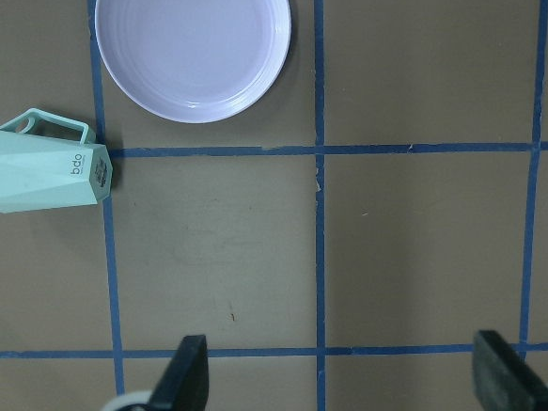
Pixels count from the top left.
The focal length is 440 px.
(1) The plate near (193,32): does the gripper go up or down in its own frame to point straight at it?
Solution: Up.
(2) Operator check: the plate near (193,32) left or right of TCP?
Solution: left
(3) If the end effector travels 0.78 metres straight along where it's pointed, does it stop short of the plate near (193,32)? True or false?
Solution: False.
